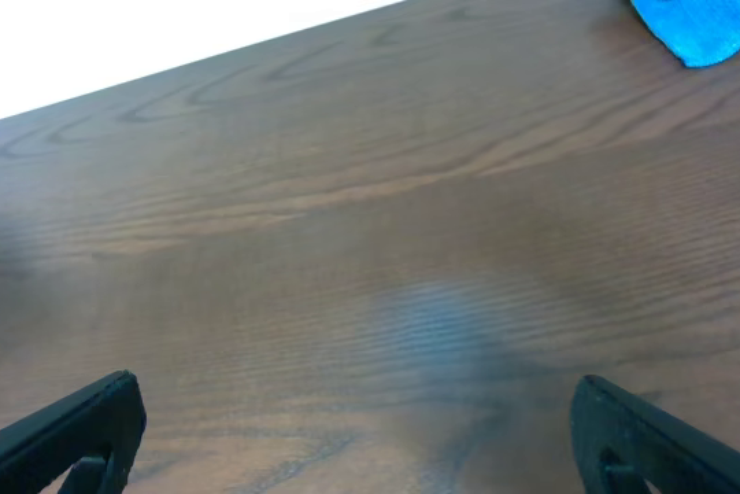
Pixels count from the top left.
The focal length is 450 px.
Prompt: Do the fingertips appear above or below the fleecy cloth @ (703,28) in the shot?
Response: In the shot, the fingertips are below the fleecy cloth @ (703,28).

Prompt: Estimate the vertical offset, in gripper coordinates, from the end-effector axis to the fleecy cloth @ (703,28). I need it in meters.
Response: The up/down move of the end effector in its own frame that lines it up with the fleecy cloth @ (703,28) is 0.083 meters up.

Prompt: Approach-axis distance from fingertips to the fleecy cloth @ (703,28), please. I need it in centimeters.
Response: The forward distance from the fingertips along the approach axis to the fleecy cloth @ (703,28) is 32.9 centimeters.

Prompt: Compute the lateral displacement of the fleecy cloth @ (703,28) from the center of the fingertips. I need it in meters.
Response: The TCP must translate sideways to align with the fleecy cloth @ (703,28), by 0.285 meters right.

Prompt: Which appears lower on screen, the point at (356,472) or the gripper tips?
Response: In the image, the point at (356,472) appears lower than the gripper tips.

